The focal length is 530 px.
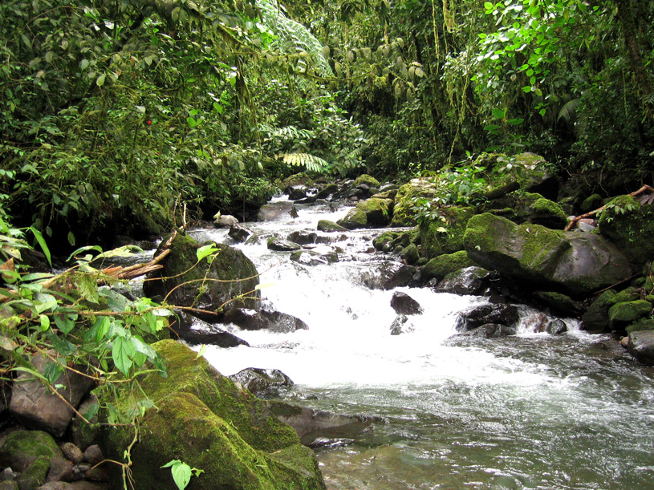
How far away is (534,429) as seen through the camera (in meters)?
4.07

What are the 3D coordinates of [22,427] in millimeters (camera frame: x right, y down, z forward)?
(-1977, 1192, 3459)

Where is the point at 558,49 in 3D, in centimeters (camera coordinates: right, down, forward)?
(340, -287, 767)

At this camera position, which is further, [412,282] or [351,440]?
[412,282]

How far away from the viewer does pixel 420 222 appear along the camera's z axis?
974cm

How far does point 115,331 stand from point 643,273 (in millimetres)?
7017

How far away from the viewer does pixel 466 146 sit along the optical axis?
13.9 metres

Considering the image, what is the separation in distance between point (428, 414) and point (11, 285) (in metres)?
3.41

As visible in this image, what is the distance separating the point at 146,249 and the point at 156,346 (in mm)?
7704

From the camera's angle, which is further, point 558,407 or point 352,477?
point 558,407

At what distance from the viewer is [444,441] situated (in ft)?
12.7

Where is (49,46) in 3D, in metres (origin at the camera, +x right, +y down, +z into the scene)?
(-2.53, -1.82, 4.94)

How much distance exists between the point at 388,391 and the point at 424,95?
10.4 meters

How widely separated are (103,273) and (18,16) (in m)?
4.86

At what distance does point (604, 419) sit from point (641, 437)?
36 centimetres

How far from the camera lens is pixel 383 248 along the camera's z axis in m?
10.8

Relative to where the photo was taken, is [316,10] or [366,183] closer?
[316,10]

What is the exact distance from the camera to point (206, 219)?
14421 millimetres

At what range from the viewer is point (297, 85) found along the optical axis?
18.8 feet

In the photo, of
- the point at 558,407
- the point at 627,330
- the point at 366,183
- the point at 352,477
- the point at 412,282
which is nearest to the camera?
the point at 352,477

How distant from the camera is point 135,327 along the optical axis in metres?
2.50

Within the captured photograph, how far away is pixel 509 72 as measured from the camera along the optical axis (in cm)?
819

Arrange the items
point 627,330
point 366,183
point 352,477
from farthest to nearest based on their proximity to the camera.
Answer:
1. point 366,183
2. point 627,330
3. point 352,477
